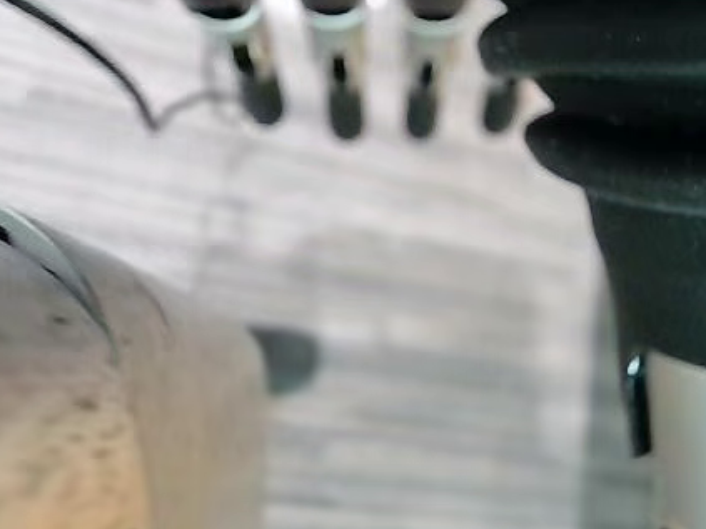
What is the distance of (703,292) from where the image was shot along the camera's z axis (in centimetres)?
6.2

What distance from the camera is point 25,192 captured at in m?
0.477

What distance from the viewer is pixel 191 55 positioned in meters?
0.531

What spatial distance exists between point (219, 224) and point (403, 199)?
20.0 centimetres

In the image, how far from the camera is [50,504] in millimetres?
81

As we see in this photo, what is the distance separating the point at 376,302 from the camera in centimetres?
53.6

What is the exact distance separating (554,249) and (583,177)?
1.857 ft

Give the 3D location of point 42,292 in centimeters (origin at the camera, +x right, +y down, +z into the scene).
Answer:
(-6.1, 0.5, 10.2)

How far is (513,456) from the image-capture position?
0.541m

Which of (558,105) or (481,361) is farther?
(481,361)

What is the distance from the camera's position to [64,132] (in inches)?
19.35

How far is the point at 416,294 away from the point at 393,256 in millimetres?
48

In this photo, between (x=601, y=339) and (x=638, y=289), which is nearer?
(x=638, y=289)

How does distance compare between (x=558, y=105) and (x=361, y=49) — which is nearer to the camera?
(x=558, y=105)

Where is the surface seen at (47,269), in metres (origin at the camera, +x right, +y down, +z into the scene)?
(-0.070, 0.001, 0.119)

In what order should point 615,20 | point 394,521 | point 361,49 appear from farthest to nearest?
point 394,521 → point 361,49 → point 615,20

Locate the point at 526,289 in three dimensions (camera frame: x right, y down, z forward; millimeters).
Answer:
(201, 28, 577)

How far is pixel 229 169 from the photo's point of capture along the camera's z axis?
52.3cm

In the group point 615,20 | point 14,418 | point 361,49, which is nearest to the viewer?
point 615,20

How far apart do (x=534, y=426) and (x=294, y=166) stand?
0.380 meters

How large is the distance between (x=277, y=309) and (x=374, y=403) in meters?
0.136

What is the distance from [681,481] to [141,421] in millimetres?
101

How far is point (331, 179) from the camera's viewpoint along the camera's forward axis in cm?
54.5
